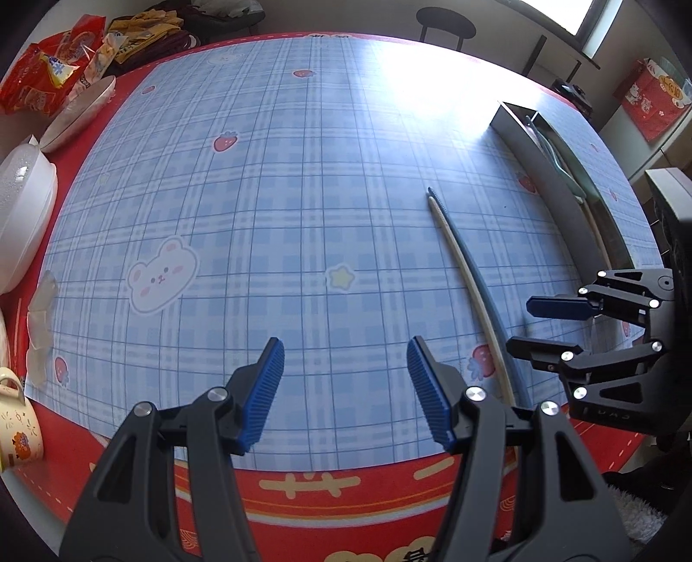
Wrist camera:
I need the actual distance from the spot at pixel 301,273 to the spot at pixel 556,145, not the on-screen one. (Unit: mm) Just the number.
369

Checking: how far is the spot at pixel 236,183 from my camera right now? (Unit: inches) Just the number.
7.8

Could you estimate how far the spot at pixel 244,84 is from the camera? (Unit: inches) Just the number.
10.1

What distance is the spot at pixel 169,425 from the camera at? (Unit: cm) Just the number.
6.1

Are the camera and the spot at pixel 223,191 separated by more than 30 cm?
no

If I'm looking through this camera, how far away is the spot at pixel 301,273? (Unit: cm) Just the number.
17.6

